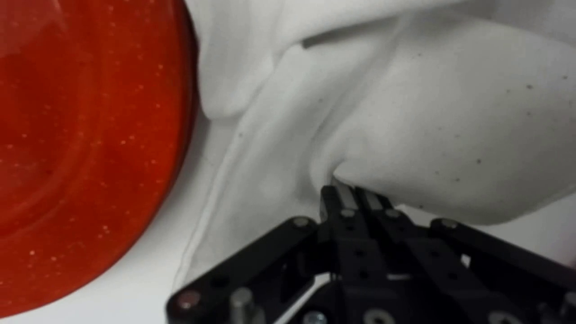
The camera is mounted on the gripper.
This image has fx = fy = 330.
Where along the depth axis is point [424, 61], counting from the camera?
Its depth is about 0.134 m.
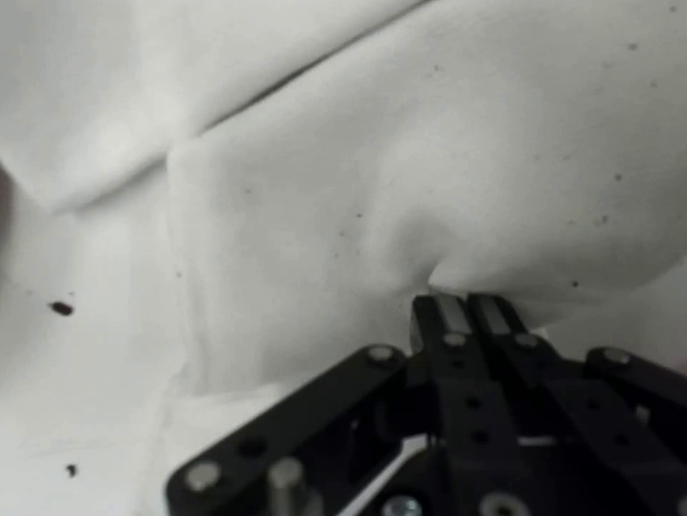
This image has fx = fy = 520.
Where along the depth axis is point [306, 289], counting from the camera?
Its depth is about 0.160 m.
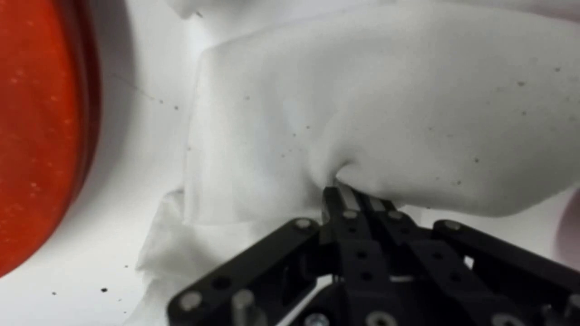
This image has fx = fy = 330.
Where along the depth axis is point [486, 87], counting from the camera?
Its depth is about 0.135 m.
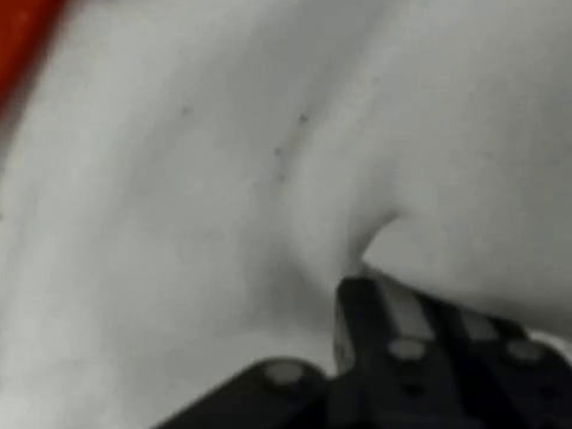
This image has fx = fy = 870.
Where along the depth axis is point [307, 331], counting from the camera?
Its depth is about 0.169 m.
